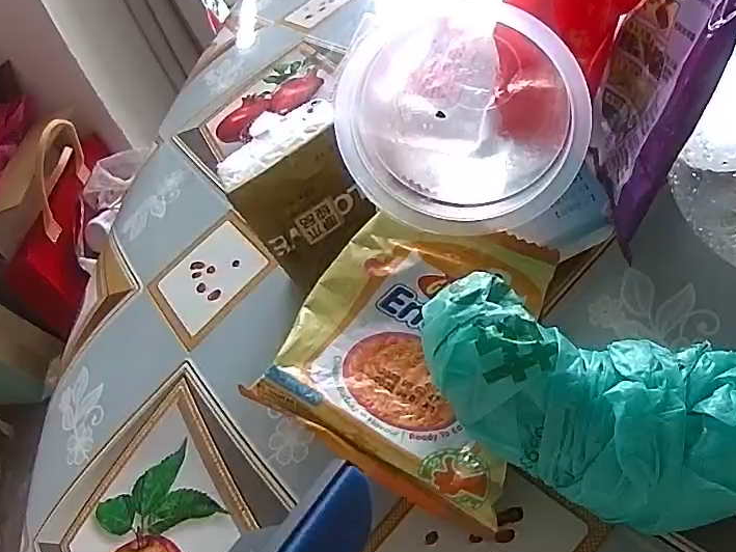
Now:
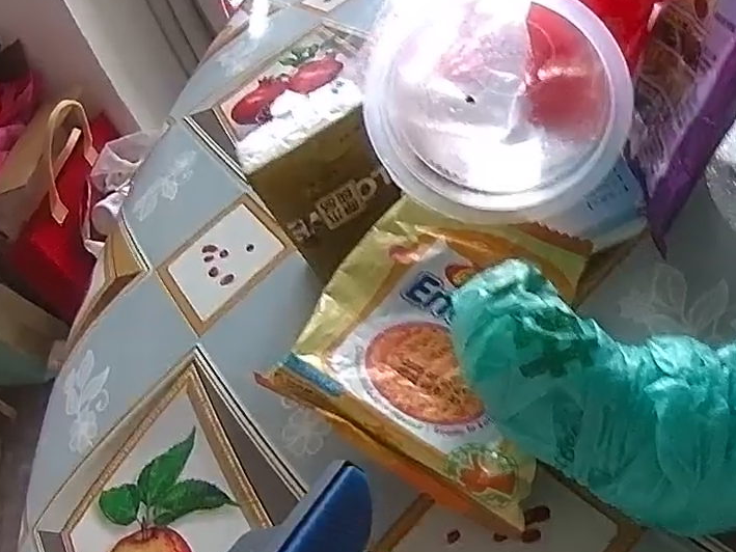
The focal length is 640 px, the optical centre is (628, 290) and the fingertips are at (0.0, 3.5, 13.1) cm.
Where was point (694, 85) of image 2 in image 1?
[657, 94]
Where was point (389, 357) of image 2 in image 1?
[366, 366]
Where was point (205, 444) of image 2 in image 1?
[195, 455]
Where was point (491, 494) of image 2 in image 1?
[464, 496]
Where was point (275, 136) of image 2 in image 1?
[254, 156]
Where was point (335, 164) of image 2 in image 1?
[312, 182]
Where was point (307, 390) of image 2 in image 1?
[288, 400]
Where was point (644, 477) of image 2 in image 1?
[605, 477]
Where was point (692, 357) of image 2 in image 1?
[651, 360]
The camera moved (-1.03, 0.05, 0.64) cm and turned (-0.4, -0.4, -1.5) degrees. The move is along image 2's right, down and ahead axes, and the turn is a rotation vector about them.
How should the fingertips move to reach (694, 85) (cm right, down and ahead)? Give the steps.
Same point in image 1: (657, 94)
Lens distortion: too large to triangulate
Estimated depth ≈ 21.7 cm
Right of the camera ≈ 2.4 cm
Down from the camera ≈ -7.2 cm
From the fingertips = (right, down, depth) − fingertips = (2.4, -7.2, 21.7) − (0.0, 3.5, 13.1) = (2.4, -10.7, 8.6) cm
Between the fingers? no
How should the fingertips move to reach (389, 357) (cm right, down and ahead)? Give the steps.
Same point in image 1: (366, 366)
Lens distortion: too large to triangulate
Estimated depth ≈ 19.6 cm
Right of the camera ≈ -7.7 cm
Down from the camera ≈ 2.1 cm
From the fingertips = (right, down, depth) − fingertips = (-7.7, 2.1, 19.6) − (0.0, 3.5, 13.1) = (-7.7, -1.4, 6.5) cm
Between the fingers? no
